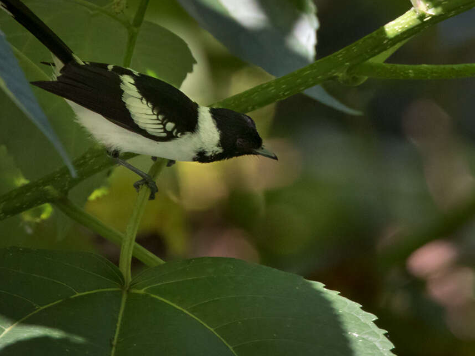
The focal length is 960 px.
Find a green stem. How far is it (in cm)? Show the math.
Location: (136, 222)
Edge pixels: (126, 286), (157, 159)
Apparent span = sqrt((157 - 126)^2 + (286 - 159)^2) = 131 px
Real span: about 5.3 cm
Distance from the camera = focal length * real span / apparent span = 960 * 5.3 / 131 = 38.8 cm
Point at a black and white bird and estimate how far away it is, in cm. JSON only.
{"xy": [135, 106], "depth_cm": 41.7}
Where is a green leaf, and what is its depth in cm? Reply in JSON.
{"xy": [86, 28], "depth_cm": 45.1}
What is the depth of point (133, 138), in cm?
41.9
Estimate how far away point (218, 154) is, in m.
0.46
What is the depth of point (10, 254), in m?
0.38
